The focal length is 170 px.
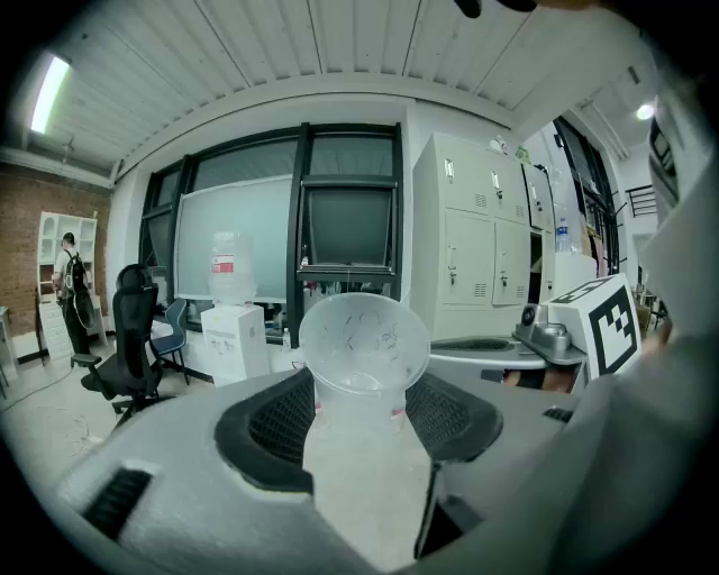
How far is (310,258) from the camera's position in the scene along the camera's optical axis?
1595mm

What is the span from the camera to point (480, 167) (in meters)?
0.672

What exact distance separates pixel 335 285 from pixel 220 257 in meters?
0.952

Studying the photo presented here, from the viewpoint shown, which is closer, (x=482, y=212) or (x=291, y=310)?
(x=482, y=212)

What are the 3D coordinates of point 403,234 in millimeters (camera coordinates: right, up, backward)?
(374, 427, -1355)

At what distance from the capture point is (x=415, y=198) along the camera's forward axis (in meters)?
1.046

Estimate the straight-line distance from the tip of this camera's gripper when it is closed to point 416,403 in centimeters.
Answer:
4.0

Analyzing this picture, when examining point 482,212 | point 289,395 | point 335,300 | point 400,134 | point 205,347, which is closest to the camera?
point 289,395

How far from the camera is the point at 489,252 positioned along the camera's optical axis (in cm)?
70.4

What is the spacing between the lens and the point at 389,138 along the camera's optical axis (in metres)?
1.431

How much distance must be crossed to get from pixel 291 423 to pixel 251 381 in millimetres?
30

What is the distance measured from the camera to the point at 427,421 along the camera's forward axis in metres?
0.069

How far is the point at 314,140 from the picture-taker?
1444 millimetres

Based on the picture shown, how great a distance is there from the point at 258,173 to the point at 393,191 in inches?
55.73

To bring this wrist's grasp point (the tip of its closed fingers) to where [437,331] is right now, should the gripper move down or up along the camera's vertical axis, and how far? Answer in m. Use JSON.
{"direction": "down", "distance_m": 0.165}

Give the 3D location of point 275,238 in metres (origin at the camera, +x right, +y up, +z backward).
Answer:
(-0.771, 0.434, -1.452)

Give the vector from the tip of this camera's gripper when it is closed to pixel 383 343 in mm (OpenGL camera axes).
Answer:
(7, 18, 9)

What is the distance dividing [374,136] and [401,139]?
12.71 inches

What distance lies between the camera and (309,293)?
61.54 inches

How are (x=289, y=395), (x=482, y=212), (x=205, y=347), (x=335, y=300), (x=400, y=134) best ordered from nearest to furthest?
1. (x=289, y=395)
2. (x=335, y=300)
3. (x=482, y=212)
4. (x=205, y=347)
5. (x=400, y=134)

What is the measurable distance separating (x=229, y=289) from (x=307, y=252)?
0.792 meters

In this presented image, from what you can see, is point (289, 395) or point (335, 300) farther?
point (335, 300)

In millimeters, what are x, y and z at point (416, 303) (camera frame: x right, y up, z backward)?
(351, -114, -1007)

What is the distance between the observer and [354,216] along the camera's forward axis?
153.5 cm

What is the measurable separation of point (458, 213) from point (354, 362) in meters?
0.849

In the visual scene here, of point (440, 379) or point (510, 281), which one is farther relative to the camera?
point (510, 281)

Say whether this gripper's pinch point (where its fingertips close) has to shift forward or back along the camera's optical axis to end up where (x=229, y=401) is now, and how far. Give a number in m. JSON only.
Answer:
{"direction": "back", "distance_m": 0.063}
